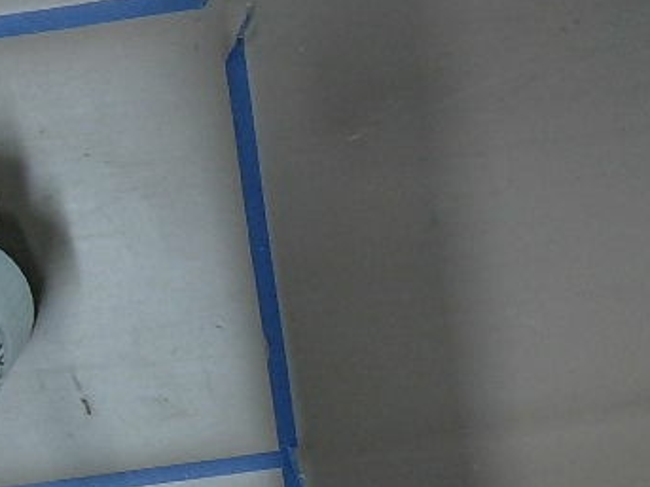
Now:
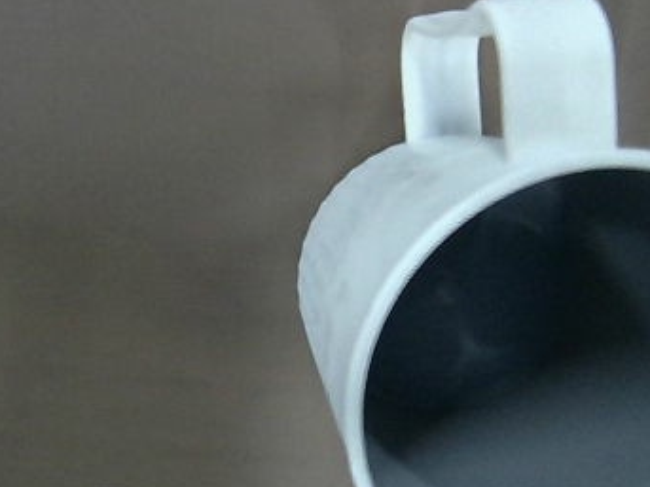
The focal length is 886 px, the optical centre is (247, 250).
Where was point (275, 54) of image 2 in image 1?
out of view
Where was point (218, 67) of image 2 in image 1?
out of view
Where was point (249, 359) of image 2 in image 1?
out of view
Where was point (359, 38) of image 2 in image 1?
out of view
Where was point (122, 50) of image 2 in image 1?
out of view
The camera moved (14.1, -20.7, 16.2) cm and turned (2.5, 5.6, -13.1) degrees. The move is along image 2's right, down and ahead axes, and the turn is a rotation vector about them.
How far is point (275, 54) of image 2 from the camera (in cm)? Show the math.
Match in image 1: out of view, so can't triangulate
Estimated depth ≈ 22.4 cm
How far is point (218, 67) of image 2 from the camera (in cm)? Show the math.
Match in image 1: out of view, so can't triangulate
Estimated depth ≈ 22.4 cm
